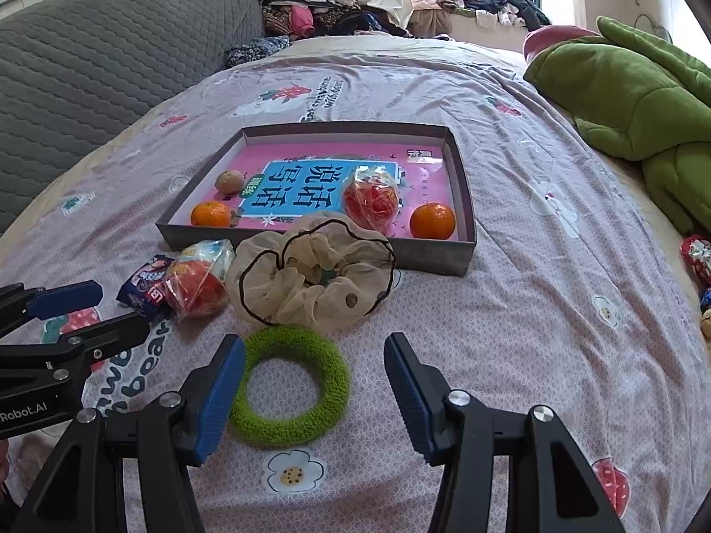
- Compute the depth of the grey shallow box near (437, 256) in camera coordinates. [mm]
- 220mm.
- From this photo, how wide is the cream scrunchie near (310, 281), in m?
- 0.07m.
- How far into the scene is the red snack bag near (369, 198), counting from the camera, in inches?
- 9in.
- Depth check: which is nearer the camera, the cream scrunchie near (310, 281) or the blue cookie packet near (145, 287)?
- The cream scrunchie.
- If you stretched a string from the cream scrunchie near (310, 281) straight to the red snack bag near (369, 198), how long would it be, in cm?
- 9cm.
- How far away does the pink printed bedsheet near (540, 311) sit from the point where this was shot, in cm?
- 18cm.
